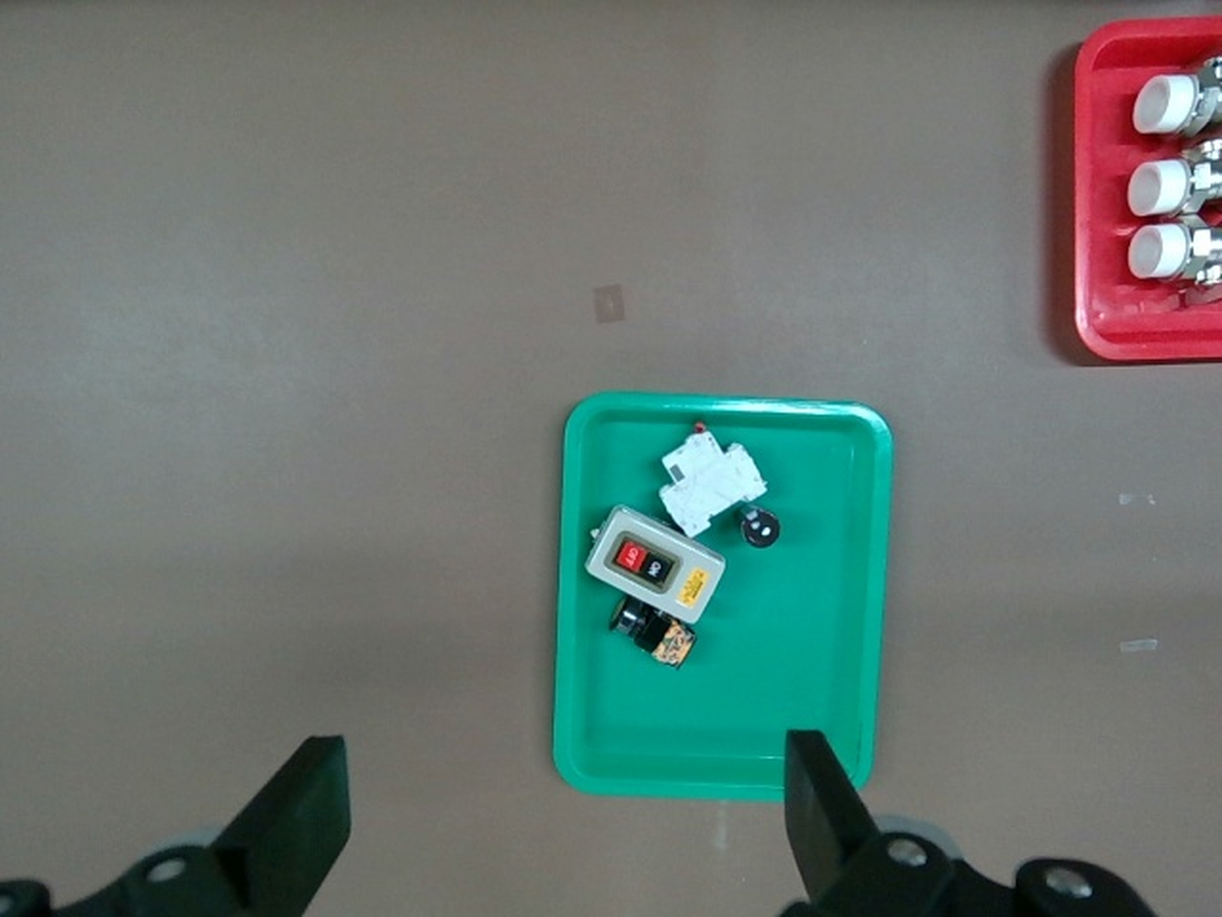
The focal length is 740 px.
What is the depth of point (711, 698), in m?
0.630
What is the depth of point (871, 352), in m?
0.611
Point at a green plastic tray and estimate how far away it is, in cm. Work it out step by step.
Position in the image: (787, 654)
Edges: (711, 798), (730, 397)
Span in pixels = √((730 - 711)² + (798 - 397)²) = 401 px
Actual span ≈ 32.9 cm
Distance = focal length · actual span / span in pixels = 740 · 32.9 / 401 = 60.7 cm
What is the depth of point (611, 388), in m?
0.612
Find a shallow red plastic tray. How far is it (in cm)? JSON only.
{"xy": [1131, 319], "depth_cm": 60.8}
